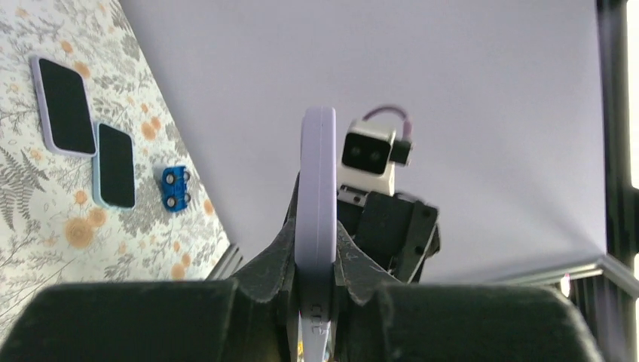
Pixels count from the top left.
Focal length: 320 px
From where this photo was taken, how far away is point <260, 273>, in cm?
The camera is 8.4 cm from point <260, 273>.
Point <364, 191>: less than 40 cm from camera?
yes
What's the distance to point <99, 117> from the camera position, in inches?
Estimated at 22.4 in.
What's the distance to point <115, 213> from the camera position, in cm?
About 54.6 cm from the camera.
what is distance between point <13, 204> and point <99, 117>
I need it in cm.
Roughly 22.1 cm.
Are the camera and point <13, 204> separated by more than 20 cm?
yes
